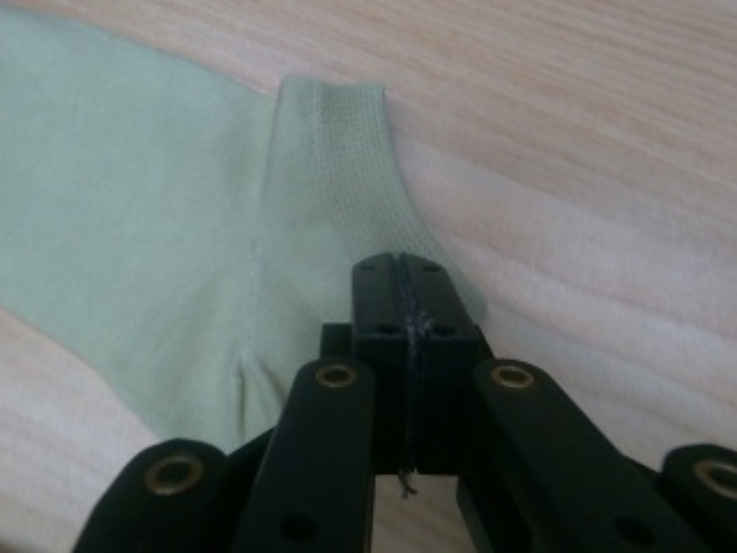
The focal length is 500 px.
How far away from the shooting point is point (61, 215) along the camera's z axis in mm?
123

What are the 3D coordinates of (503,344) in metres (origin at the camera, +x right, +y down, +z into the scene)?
(0.030, 0.015, 0.114)

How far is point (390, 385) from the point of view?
3.07 inches

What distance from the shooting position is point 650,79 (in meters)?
0.132

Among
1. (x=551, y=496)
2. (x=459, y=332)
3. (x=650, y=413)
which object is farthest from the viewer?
(x=650, y=413)

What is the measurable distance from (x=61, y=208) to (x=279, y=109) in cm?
6.2

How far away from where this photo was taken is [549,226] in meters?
0.121

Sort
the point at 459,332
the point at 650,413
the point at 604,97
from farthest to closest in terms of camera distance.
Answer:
the point at 604,97, the point at 650,413, the point at 459,332

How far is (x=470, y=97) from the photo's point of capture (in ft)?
0.428

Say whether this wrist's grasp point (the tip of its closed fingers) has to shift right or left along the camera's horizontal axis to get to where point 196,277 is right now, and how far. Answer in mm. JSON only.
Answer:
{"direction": "left", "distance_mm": 43}

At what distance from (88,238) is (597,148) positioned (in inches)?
5.07

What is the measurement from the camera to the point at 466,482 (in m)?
0.079

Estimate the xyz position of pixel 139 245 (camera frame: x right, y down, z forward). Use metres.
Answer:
(-0.057, -0.008, 0.121)

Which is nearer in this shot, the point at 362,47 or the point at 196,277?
the point at 196,277

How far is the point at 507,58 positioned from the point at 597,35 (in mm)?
25

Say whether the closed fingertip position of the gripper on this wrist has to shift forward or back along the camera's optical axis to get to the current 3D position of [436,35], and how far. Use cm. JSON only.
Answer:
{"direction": "forward", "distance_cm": 2.3}

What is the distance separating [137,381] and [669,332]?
0.120 metres

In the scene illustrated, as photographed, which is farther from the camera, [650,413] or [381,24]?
[381,24]

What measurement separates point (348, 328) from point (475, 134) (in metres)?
0.068

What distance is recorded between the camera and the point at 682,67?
0.434 ft

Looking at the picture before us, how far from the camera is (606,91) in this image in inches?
5.15

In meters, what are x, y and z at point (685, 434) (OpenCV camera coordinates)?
(0.067, 0.033, 0.108)

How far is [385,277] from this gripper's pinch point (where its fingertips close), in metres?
0.022

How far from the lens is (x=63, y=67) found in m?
0.134

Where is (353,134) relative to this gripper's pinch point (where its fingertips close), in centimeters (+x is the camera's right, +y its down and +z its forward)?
(-0.7, -4.2, 1.3)

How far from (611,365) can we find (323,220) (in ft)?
0.231

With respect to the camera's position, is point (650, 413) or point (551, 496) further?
point (650, 413)
